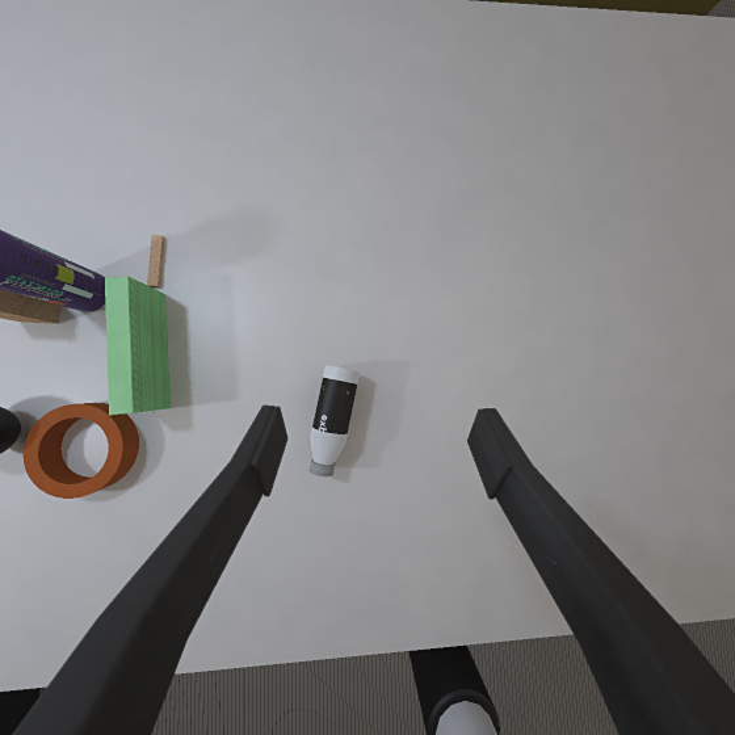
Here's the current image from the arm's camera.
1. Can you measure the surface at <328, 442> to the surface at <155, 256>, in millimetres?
331
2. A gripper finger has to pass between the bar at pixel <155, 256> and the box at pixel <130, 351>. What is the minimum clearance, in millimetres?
10
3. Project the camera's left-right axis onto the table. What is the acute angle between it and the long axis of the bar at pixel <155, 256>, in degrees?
88
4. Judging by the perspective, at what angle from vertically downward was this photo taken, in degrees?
5
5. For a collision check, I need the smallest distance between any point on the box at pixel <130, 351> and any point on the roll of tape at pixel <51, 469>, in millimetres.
25
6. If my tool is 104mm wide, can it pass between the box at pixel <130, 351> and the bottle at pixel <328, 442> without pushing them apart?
yes
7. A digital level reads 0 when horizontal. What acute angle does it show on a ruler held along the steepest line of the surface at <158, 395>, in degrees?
90
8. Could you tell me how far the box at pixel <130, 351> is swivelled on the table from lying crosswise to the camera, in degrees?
85
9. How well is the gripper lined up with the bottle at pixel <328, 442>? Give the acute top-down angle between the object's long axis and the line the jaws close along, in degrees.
79
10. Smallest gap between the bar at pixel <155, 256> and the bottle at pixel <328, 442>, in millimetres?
243
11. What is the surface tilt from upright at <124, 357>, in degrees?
89
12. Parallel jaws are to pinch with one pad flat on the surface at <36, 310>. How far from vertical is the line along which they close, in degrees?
90
